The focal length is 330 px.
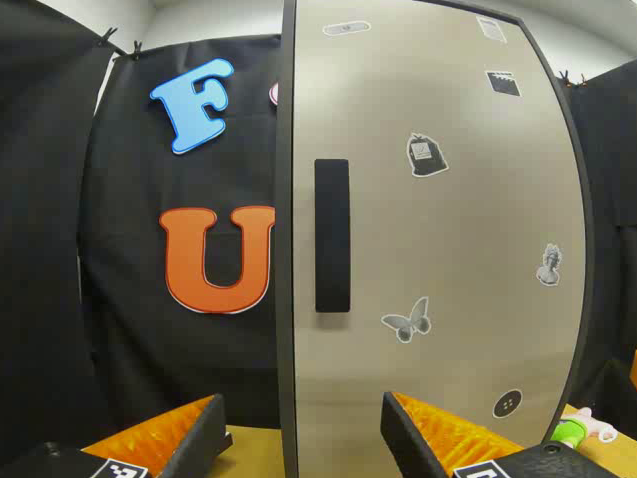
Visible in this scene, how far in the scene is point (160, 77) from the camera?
786 millimetres

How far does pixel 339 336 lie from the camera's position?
26.9cm

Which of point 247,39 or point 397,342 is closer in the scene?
point 397,342

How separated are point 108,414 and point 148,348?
0.306m

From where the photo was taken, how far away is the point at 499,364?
271 mm

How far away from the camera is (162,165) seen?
2.477ft

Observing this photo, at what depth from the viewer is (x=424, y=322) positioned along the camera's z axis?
27.1 cm

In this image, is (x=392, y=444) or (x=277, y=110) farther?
(x=277, y=110)

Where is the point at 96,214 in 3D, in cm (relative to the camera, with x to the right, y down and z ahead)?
(-59.1, -8.5, 70.5)

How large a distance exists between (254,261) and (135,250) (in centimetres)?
31.5

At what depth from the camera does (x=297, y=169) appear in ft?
0.925

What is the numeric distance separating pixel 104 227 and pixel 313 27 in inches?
28.72

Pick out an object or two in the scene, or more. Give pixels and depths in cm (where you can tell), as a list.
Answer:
- green toy (571, 431)
- black handle (332, 236): 25.3 cm

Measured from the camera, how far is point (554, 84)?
0.288 metres

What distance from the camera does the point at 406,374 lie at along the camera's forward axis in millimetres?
268

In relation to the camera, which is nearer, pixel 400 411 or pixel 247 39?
pixel 400 411

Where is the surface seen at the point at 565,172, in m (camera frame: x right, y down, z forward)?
(0.294, -0.096, 0.291)

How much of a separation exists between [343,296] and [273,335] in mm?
514
